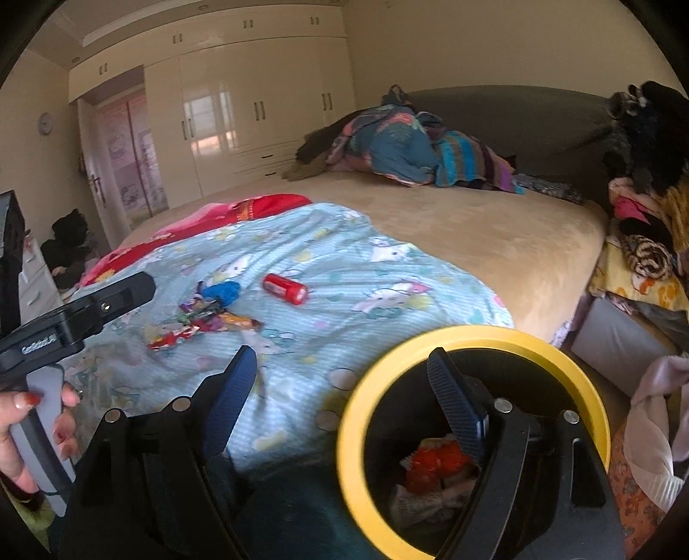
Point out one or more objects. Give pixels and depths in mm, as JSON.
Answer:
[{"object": "red cylindrical container", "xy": [285, 287], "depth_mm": 413}, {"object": "orange wrapper", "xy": [237, 321], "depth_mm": 323}, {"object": "yellow-rimmed black bin", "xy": [474, 334], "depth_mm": 271}]

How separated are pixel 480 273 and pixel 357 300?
0.235 metres

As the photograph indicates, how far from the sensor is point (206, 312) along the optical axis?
337 mm

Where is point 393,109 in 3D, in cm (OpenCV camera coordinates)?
(26.3, -89.7, 114.2)

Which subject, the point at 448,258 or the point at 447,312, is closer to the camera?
the point at 447,312

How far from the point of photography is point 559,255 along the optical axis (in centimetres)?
46.9

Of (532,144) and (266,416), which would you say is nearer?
(266,416)

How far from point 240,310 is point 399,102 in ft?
6.487

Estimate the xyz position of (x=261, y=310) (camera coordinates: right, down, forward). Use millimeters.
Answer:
(-119, 40, 374)

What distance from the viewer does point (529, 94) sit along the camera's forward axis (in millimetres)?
945

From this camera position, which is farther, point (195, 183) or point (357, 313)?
point (195, 183)

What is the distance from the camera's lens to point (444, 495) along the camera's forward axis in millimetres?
264

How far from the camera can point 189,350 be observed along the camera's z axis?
31.7 centimetres

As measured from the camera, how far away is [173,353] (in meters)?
0.309

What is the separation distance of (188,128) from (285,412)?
291.4 centimetres

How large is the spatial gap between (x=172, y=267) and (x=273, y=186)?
112.5 cm

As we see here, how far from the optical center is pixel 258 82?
212.0cm

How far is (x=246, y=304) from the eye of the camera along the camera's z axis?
1.274ft
